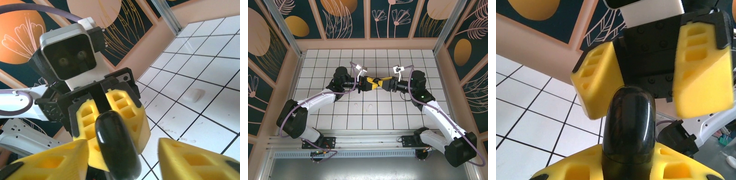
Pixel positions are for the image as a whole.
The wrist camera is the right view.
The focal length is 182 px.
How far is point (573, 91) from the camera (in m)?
0.615
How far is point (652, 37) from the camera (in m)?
0.152
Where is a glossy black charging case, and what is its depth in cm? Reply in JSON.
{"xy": [628, 138], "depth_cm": 6.4}
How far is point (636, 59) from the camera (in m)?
0.165
